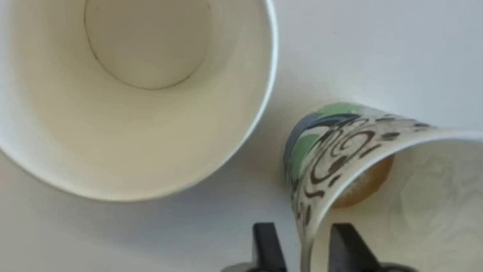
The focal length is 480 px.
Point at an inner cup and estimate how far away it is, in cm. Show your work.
Location: (146, 10)
Edge pixels: (85, 22), (211, 22)
Size in pixels = 211 − 85 = 126 px
Physical size ≈ 6.0 cm
Depth = focal length × physical size ÷ size in pixels = 480 × 6.0 ÷ 126 = 22.9 cm
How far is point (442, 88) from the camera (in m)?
0.257
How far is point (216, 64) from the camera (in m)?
0.222
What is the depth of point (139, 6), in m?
0.227
